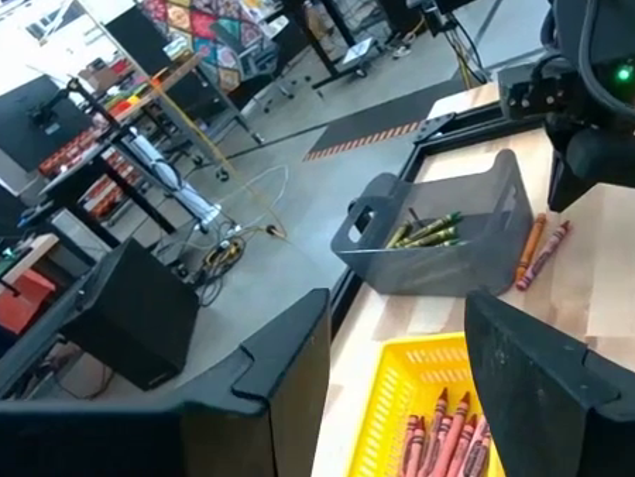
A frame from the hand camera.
### Going by the picture, should the orange crayon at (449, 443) be shifted right or left to make it less off-centre?
Left.

### If you read the photo like a line of English text, does the yellow bin at (425, 364) come after or before the middle?
After.

### Would swinging the camera left bring the orange crayon closer to the middle of the image?
No.

